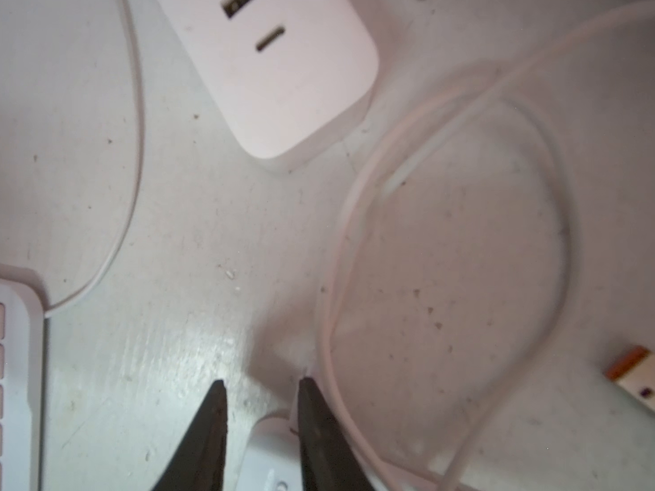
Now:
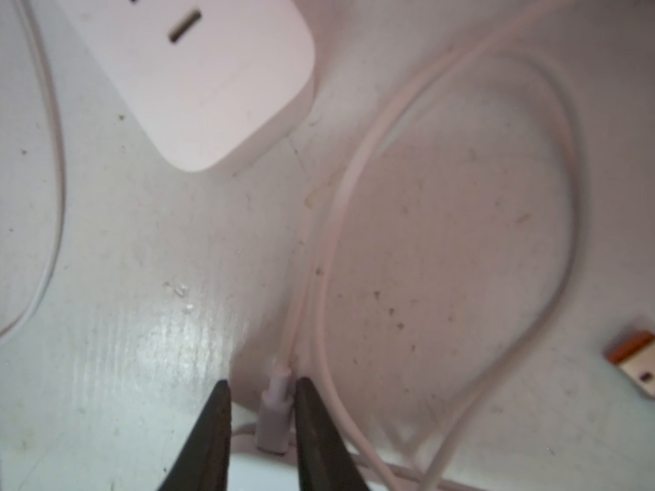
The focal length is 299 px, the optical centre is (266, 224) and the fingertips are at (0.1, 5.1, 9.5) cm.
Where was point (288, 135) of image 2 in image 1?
[342, 139]
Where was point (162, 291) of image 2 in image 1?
[215, 272]
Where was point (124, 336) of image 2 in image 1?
[175, 311]
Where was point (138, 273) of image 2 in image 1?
[195, 254]
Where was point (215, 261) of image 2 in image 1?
[265, 248]
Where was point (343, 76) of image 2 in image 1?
[396, 90]
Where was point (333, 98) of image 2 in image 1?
[385, 109]
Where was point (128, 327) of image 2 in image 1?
[180, 303]
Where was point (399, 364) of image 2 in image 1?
[434, 363]
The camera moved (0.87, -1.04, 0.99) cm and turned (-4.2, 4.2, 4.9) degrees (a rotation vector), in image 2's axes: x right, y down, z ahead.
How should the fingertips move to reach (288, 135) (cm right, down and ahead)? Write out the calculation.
In image 1: (342, 139)
Lens distortion: small
Corrected for the turn = (342, 139) rotated by (4.2, -4.2, -4.9) degrees = (312, 111)
Shift in x = 312 - 288 = 24 px
Pixels from centre = 312 - 266 = 46 px
Depth = (focal length × move right - pixels from centre × move ahead) / shift = (299 × 0.87 - 46 × 0.99) / 24 = (260.13 - 45.54) / 24 = 214.59 / 24 = 8.9 cm
Right of the camera ≈ 0.7 cm
Down from the camera ≈ -2.5 cm
From the fingertips = (right, down, depth) - fingertips = (0.7, -2.5, 8.9) - (0.1, 5.1, 9.5) = (0.6, -7.6, -0.6) cm
Is that point where the fingertips would close? no
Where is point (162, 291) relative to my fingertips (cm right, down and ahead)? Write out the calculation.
In image 1: (215, 272)
Lens distortion: small
Corrected for the turn = (215, 272) rotated by (4.2, -4.2, -4.9) degrees = (196, 255)
Shift in y = 255 - 291 = -36 px
Pixels from centre = 255 - 224 = 31 px
Depth = (focal length × move down - pixels from centre × move ahead) / shift = (299 × (-1.04) - 31 × 0.99) / (-36) = (-310.96 - 30.69) / (-36) = -341.65 / (-36) = 9.5 cm
Right of the camera = (x - centre x) × depth / focal length = (162 - 266) × 9.5 / 299 = -3.3 cm
Down from the camera = (y - centre y) × depth / focal length = (291 - 224) × 9.5 / 299 = 2.1 cm
From the fingertips = (right, down, depth) - fingertips = (-3.3, 2.1, 9.5) - (0.1, 5.1, 9.5) = (-3.4, -3.0, 0.0) cm
Is that point where the fingertips would close? no
